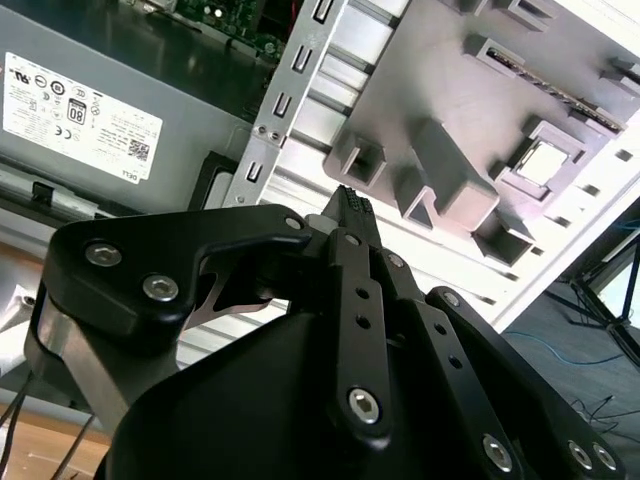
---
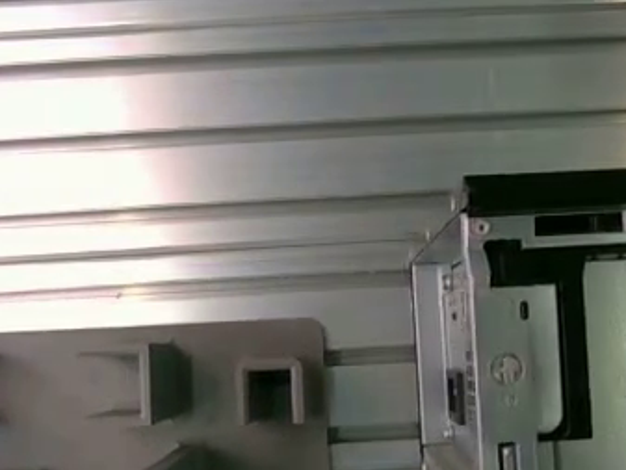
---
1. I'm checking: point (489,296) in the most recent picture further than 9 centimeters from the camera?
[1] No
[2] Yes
[2]
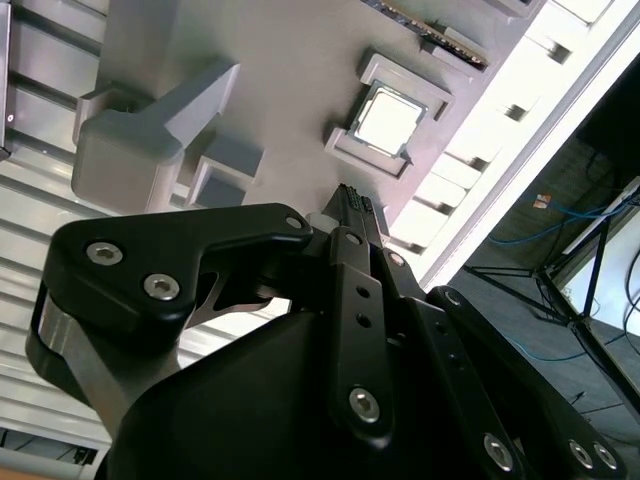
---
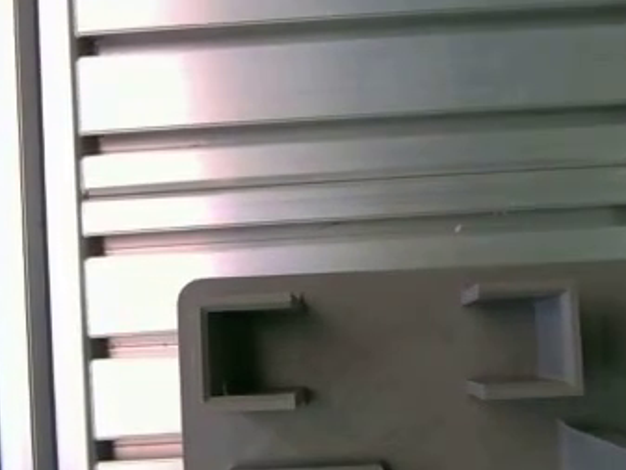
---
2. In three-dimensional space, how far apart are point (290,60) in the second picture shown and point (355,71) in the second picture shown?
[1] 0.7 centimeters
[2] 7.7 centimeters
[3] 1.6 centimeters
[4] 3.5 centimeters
[4]
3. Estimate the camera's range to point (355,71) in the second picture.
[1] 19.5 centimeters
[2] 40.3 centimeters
[2]
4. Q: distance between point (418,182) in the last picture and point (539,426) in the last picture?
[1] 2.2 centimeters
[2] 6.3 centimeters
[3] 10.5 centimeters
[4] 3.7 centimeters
[3]
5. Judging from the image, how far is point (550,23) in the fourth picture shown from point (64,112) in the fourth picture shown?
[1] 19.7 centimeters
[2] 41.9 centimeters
[1]
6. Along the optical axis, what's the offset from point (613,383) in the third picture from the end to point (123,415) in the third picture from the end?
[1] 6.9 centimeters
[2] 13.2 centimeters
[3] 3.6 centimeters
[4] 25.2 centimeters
[2]
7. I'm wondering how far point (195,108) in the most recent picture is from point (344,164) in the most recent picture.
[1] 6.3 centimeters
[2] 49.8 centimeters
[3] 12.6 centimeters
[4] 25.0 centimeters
[1]
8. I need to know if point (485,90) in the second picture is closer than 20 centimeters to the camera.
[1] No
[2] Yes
[1]
